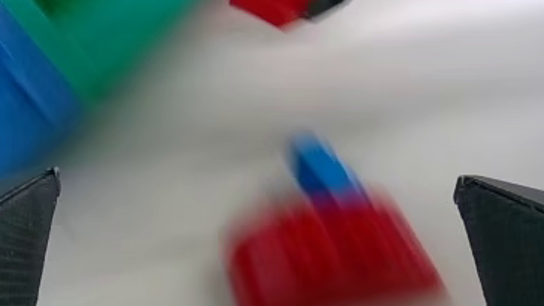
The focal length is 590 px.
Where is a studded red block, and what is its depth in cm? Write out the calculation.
Pixel: (310, 258)
Edges: (228, 275), (414, 235)
Size in the image = sqrt((414 - 228)^2 + (275 - 235)^2) = 190 px
Physical size ≈ 6.1 cm
Depth = focal length * physical size / size in the image = 590 * 6.1 / 190 = 18.9 cm
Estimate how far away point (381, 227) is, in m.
0.188
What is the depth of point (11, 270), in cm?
7.9
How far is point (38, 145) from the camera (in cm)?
20.7
